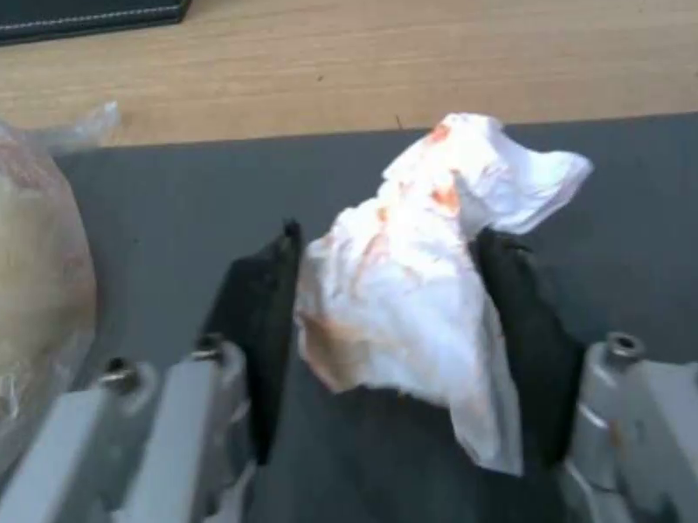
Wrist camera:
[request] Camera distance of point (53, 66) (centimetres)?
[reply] 28.0 cm.
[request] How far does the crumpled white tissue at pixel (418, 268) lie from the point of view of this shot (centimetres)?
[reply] 10.6 cm.
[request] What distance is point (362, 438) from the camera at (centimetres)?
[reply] 11.3 cm.
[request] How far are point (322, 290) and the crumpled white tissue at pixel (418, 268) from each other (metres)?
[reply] 0.026 m.
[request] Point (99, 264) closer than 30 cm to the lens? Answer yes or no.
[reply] Yes.
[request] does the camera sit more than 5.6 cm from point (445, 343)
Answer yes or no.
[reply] Yes.
